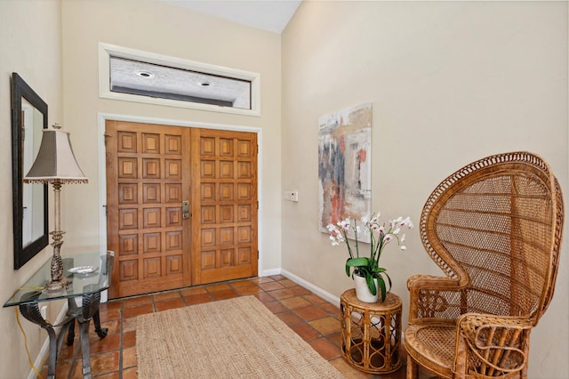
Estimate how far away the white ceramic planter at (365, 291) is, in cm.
205.3
